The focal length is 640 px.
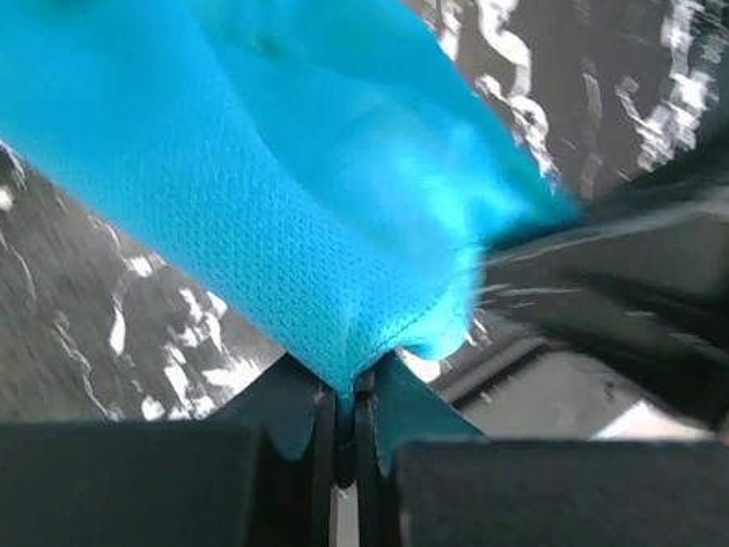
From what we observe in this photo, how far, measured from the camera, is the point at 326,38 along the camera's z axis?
0.228m

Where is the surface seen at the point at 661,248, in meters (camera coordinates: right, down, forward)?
(0.078, -0.007, 0.166)

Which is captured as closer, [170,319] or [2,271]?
[2,271]

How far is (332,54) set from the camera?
22.3 cm

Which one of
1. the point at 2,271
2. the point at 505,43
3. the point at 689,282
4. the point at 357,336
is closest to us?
the point at 357,336

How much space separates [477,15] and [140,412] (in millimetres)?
239

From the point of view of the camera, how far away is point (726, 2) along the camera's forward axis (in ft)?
1.262

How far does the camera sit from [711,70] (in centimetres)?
40.6

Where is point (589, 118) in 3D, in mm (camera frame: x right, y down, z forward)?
(130, -90, 361)

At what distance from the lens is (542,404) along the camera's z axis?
0.453 metres

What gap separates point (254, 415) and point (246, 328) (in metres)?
0.216

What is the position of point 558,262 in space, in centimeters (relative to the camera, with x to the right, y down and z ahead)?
(5.5, -0.3, 18.1)

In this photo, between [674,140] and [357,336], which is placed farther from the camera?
[674,140]

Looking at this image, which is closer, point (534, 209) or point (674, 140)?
point (534, 209)

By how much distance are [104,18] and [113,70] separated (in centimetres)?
2.4

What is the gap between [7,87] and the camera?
0.573 feet

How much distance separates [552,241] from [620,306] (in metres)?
0.027

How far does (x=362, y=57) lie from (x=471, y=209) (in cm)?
7.8

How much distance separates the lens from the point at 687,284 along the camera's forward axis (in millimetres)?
168

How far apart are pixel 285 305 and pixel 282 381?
2.0cm

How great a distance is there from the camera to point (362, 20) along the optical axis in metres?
0.232

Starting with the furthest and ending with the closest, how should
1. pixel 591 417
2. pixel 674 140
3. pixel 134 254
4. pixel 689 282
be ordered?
pixel 591 417 → pixel 674 140 → pixel 134 254 → pixel 689 282

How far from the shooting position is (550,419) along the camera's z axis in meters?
0.466
